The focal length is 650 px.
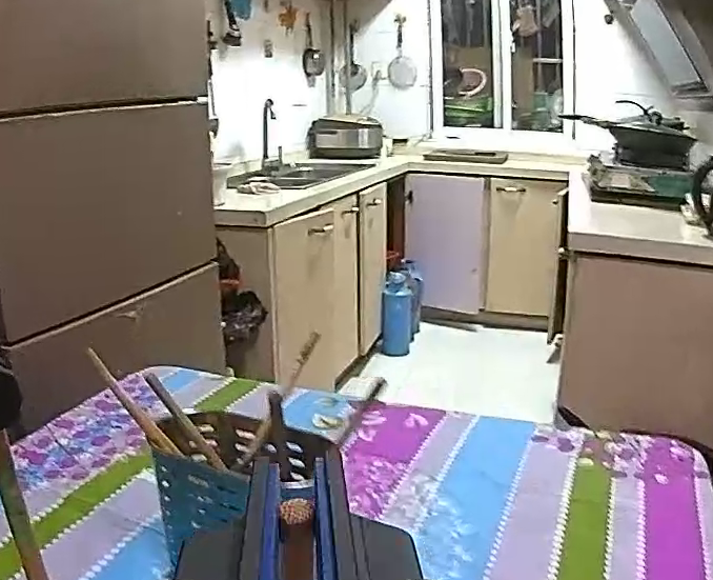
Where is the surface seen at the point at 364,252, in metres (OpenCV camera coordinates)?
(0.031, -0.146, 2.519)

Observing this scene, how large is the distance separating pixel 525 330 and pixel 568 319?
1573 mm

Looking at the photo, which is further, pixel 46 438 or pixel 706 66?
pixel 706 66

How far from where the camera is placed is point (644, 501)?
582mm

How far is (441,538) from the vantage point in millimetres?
544

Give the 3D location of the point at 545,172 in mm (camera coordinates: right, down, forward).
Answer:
(863, -532, 2837)

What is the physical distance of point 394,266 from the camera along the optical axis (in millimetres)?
3072

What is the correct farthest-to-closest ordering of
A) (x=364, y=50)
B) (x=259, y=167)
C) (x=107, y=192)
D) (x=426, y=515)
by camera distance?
(x=364, y=50)
(x=259, y=167)
(x=107, y=192)
(x=426, y=515)

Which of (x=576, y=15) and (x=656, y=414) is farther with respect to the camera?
(x=576, y=15)

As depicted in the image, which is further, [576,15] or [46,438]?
[576,15]

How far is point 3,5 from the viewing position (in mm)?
778

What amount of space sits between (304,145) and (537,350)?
4.909 ft

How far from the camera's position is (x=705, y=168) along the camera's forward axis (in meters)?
1.449

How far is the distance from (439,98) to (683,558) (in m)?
3.201

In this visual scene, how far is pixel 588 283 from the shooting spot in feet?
4.901

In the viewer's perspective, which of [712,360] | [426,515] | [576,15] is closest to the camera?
[426,515]

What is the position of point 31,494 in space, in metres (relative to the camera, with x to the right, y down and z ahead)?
(-0.331, 0.211, 0.584)

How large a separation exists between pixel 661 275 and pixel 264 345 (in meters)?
1.096

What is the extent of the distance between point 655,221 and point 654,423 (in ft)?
1.780

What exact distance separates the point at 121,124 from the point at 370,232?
1621mm

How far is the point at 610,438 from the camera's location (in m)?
0.709

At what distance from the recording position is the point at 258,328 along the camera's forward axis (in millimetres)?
1830

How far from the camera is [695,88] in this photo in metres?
1.993
